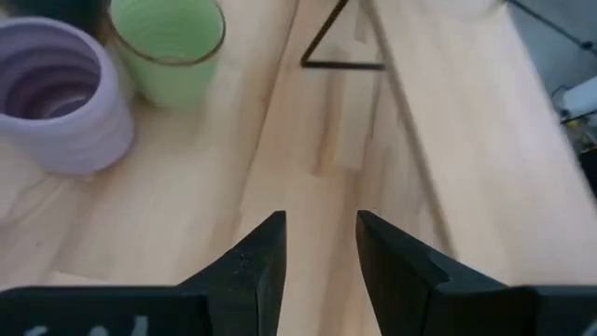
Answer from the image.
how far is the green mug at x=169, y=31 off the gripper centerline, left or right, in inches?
Left: 5 in
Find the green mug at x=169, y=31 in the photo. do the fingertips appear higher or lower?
Lower
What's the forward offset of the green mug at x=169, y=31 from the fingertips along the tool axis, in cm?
20 cm
